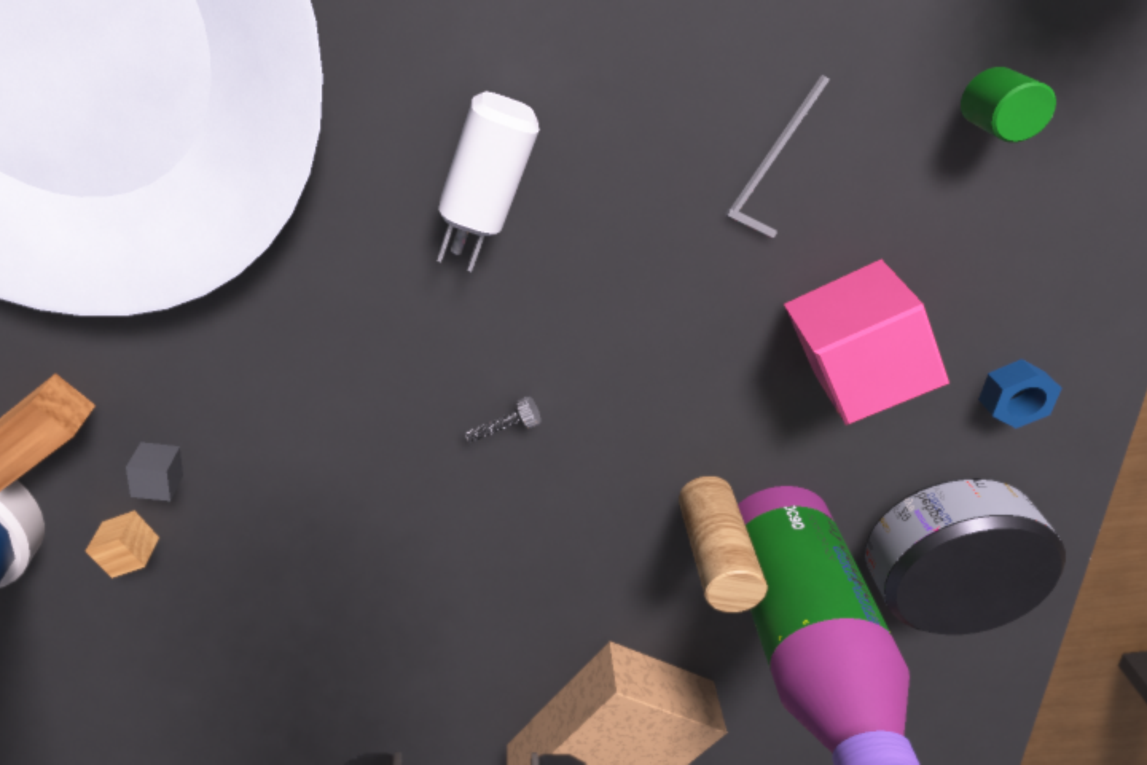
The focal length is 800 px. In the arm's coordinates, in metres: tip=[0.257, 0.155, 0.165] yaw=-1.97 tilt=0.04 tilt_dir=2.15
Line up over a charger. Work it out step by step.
Charger: pixel (486, 169)
Where the gripper would land: (485, 196)
Gap right in the picture ≈ 0.000 m
Gap up in the picture ≈ 0.010 m
Picture right, in the arm's axes = (cos(yaw), sin(yaw)) = (cos(-1.97), sin(-1.97)) = (-0.389, -0.921)
Picture up, in the arm's axes = (-sin(yaw), cos(yaw)) = (0.921, -0.389)
Move = gap right × picture right + gap up × picture up = 0.000 × (-0.389, -0.921) + 0.010 × (0.921, -0.389) = (0.009, -0.004) m
Goal = tip + move = (0.257, 0.155) + (0.009, -0.004) = (0.266, 0.151) m
Length of the move = √(0.009² + (-0.004)²) = 0.010 m
Lined up to begin with (within 0.02 m)? 0.010 < 0.02, so yes
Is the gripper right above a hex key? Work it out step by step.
Hex key: pixel (770, 160)
Where the gripper would land: (485, 196)
Gap right in the picture ≈ 0.111 m
Gap up in the picture ≈ 0.008 m
Picture right, in the arm's axes = (cos(yaw), sin(yaw)) = (cos(-1.97), sin(-1.97)) = (-0.389, -0.921)
Picture up, in the arm's axes = (-sin(yaw), cos(yaw)) = (0.921, -0.389)
Move = gap right × picture right + gap up × picture up = 0.111 × (-0.389, -0.921) + 0.008 × (0.921, -0.389) = (-0.036, -0.105) m
Goal = tip + move = (0.257, 0.155) + (-0.036, -0.105) = (0.221, 0.050) m
Length of the move = √((-0.036)² + (-0.105)²) = 0.111 m
Lined up (within 0.02 m)? 0.111 ≥ 0.02, so no
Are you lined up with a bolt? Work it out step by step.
Bolt: pixel (513, 418)
Where the gripper would land: (485, 196)
Gap right in the picture ≈ 0.015 m
Gap up in the picture ≈ -0.116 m
Picture right, in the arm's axes = (cos(yaw), sin(yaw)) = (cos(-1.97), sin(-1.97)) = (-0.389, -0.921)
Picture up, in the arm's axes = (-sin(yaw), cos(yaw)) = (0.921, -0.389)
Move = gap right × picture right + gap up × picture up = 0.015 × (-0.389, -0.921) + (-0.116) × (0.921, -0.389) = (-0.113, 0.031) m
Goal = tip + move = (0.257, 0.155) + (-0.113, 0.031) = (0.144, 0.186) m
Length of the move = √((-0.113)² + 0.031²) = 0.117 m
Lined up (within 0.02 m)? 0.117 ≥ 0.02, so no
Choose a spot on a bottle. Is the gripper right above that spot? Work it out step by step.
Bottle: pixel (825, 631)
Where the gripper would land: (485, 196)
Gap right in the picture ≈ 0.148 m
Gap up in the picture ≈ -0.165 m
Picture right, in the arm's axes = (cos(yaw), sin(yaw)) = (cos(-1.97), sin(-1.97)) = (-0.389, -0.921)
Picture up, in the arm's axes = (-sin(yaw), cos(yaw)) = (0.921, -0.389)
Move = gap right × picture right + gap up × picture up = 0.148 × (-0.389, -0.921) + (-0.165) × (0.921, -0.389) = (-0.210, -0.072) m
Goal = tip + move = (0.257, 0.155) + (-0.210, -0.072) = (0.047, 0.083) m
Length of the move = √((-0.210)² + (-0.072)²) = 0.222 m
Lined up (within 0.02 m)? 0.222 ≥ 0.02, so no
